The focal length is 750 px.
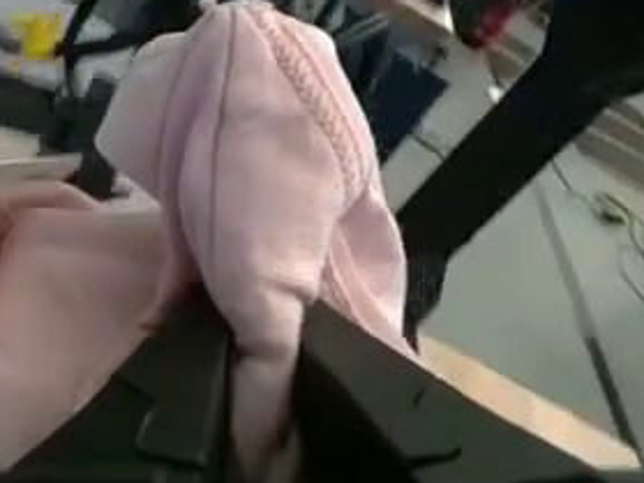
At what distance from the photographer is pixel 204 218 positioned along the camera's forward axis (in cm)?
9.4

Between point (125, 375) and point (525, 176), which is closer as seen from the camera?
point (125, 375)

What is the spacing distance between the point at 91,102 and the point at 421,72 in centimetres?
214.1

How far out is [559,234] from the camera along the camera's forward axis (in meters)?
3.40

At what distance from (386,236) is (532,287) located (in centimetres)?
292.1

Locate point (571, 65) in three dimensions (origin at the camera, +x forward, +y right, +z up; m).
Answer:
(0.451, 0.136, 0.099)

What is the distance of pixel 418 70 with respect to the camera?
232.4 centimetres

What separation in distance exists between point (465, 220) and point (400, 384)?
43.3 cm

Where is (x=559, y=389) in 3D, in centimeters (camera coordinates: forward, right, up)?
(255.6, 71.3, -45.2)

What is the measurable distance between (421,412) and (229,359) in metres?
0.03

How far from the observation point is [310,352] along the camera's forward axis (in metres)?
0.09

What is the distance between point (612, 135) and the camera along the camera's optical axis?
172.45 inches

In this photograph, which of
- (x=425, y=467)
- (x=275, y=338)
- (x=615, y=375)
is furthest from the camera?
(x=615, y=375)

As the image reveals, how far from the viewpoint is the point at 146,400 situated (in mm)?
68

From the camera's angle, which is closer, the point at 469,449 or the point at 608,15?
the point at 469,449

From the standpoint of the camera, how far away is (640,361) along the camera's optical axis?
9.790ft

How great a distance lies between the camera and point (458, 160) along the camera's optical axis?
1.639ft
